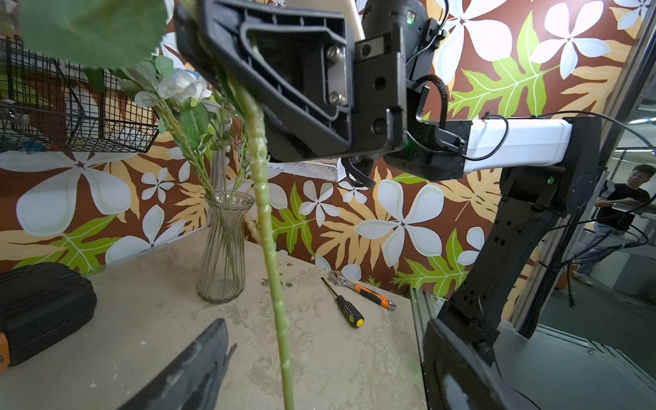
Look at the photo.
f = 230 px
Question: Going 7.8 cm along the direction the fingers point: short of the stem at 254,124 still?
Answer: No

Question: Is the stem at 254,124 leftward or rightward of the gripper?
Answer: left

